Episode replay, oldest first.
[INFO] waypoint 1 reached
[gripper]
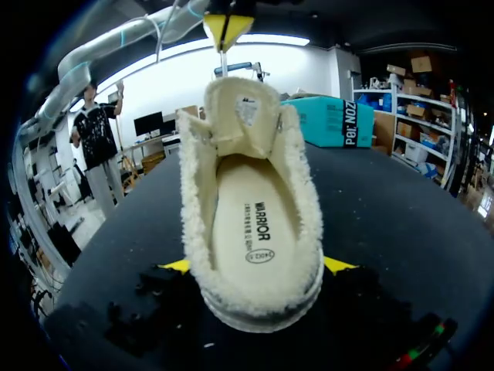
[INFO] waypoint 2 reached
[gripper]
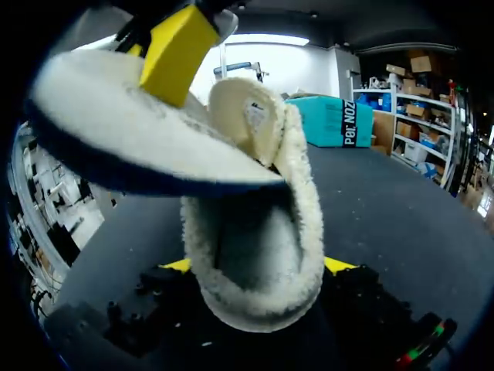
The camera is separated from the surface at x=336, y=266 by 3.1 in.
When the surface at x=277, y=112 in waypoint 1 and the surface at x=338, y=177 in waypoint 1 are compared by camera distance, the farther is the surface at x=338, y=177 in waypoint 1.
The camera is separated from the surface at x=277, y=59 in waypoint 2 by 98.6 in.
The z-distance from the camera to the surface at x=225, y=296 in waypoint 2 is 2.0 in.
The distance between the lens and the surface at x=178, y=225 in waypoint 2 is 6.3 in.
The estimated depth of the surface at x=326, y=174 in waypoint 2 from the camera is 10.0 in.
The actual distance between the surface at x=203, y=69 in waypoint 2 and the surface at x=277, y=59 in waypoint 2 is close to 61.8 in.
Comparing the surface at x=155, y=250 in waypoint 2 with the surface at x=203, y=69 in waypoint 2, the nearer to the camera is the surface at x=155, y=250 in waypoint 2.
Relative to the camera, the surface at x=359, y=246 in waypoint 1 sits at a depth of 4.6 in.
